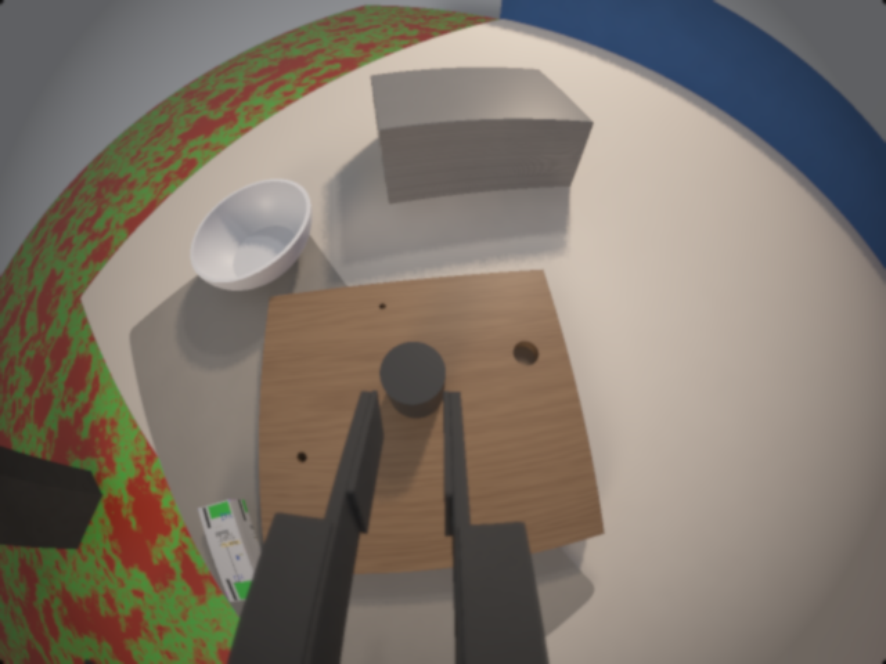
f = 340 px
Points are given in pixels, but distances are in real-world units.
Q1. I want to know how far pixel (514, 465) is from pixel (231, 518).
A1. 18.6 cm

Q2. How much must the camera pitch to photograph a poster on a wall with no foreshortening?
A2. 65 degrees

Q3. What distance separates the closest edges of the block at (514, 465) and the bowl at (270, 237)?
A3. 1.3 cm

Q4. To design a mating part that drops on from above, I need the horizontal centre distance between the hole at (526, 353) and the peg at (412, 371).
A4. 7.7 cm

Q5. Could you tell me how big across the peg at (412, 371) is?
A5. 3.5 cm

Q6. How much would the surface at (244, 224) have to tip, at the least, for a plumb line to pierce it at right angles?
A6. 49 degrees

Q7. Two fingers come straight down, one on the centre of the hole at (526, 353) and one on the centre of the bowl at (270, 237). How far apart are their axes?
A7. 24.3 cm

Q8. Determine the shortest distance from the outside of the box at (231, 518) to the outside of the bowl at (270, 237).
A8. 15.5 cm

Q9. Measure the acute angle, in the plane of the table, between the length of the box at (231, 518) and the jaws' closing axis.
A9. 66 degrees

